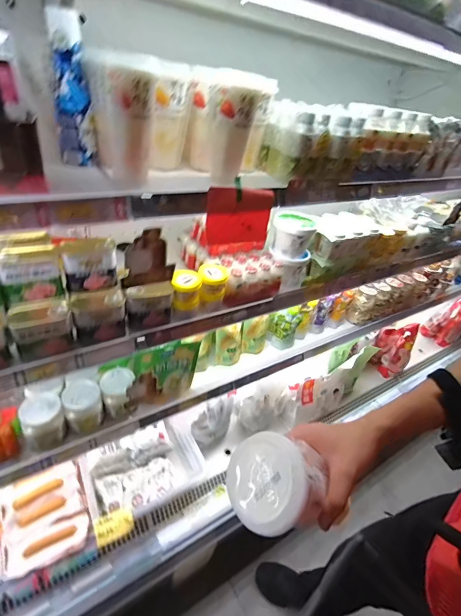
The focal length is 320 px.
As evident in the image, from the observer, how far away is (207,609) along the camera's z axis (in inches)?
43.24

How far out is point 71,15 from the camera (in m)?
0.438

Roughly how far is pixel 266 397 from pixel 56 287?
82.9 cm

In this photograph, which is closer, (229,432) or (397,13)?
(397,13)

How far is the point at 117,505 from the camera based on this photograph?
88.1 centimetres

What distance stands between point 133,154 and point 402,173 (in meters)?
0.733

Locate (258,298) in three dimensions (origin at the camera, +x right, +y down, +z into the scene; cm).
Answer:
(7.2, -2.6, 82.1)

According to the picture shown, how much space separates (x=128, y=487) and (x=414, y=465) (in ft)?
4.389

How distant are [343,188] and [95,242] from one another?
0.563 m

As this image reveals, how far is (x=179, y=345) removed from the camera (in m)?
0.807

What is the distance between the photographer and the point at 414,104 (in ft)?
4.440

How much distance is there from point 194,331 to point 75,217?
1.239ft

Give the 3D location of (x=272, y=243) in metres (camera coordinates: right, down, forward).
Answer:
(0.115, -0.179, 0.869)

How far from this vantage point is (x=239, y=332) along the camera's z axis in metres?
1.012

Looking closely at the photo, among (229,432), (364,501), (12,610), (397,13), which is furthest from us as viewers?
(364,501)

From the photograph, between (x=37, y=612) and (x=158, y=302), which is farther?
(x=37, y=612)

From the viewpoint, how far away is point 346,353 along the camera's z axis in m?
1.418

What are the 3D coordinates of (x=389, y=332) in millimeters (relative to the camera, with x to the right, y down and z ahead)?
(732, 109, 1491)

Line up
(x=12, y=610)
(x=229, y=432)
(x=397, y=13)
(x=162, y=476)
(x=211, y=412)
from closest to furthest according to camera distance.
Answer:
1. (x=397, y=13)
2. (x=12, y=610)
3. (x=162, y=476)
4. (x=211, y=412)
5. (x=229, y=432)

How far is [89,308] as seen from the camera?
584 mm

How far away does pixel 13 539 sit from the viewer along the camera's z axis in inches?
30.65

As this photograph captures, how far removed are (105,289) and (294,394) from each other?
85.4 centimetres

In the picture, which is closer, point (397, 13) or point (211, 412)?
point (397, 13)
